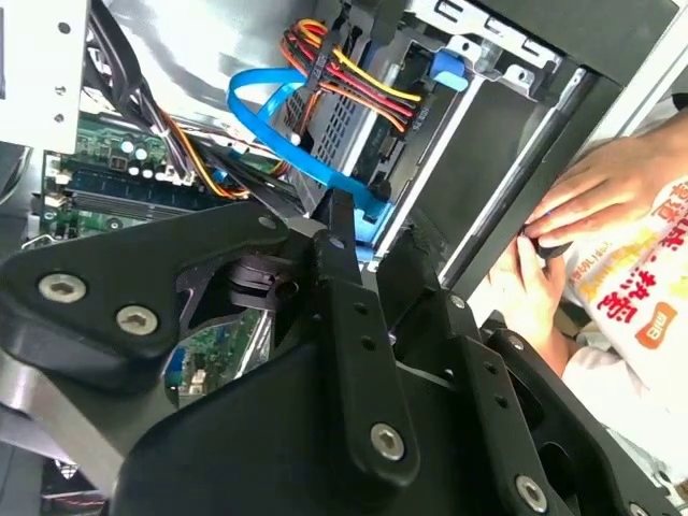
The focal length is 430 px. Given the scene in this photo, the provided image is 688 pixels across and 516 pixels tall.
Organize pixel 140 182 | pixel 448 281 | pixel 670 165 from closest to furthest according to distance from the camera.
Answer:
pixel 448 281 → pixel 140 182 → pixel 670 165

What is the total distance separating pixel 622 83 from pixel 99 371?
0.235 meters

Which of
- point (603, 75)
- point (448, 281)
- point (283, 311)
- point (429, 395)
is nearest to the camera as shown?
point (429, 395)

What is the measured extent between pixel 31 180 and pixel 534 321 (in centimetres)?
54.8

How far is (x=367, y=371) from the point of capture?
7.4cm

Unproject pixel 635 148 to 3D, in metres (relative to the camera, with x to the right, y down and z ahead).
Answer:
(0.318, -0.116, 0.457)

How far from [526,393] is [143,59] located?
0.996 ft

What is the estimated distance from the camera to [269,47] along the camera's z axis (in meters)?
0.303

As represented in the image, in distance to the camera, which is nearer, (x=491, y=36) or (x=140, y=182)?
(x=491, y=36)

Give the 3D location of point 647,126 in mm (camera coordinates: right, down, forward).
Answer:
(352, -149, 485)

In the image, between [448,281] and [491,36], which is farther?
[448,281]

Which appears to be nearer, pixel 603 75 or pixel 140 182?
pixel 603 75

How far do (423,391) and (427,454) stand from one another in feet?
0.051

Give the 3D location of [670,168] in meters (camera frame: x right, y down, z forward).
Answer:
(0.357, -0.096, 0.458)

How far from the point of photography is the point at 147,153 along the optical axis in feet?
0.998

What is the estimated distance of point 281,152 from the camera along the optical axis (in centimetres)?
17.0

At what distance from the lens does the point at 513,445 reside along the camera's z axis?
0.073m

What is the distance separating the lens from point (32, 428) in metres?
0.069

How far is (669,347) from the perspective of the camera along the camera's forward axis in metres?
0.609

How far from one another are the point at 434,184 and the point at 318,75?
0.472ft

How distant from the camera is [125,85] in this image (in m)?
0.188

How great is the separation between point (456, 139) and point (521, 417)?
236 millimetres

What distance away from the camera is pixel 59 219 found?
0.315 metres
